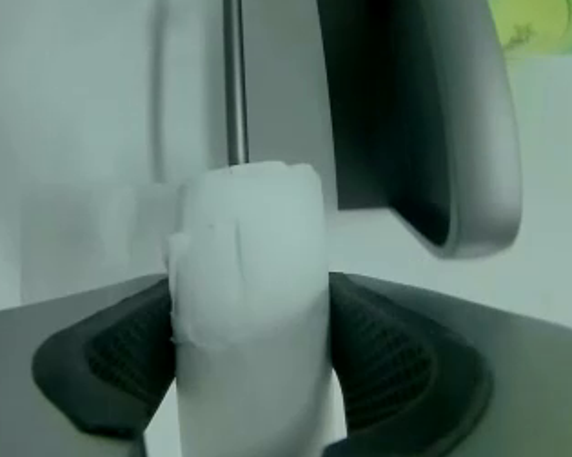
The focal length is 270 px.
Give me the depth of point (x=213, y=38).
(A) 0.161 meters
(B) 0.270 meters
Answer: A
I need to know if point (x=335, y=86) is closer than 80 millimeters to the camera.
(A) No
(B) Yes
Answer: A
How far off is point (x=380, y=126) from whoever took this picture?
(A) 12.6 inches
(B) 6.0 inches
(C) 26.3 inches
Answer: B
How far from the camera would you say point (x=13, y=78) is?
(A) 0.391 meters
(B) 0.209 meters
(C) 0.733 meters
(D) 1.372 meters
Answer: B
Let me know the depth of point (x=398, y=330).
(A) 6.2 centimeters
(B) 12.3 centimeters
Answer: A
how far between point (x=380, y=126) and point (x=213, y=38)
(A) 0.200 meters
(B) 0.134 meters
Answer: B
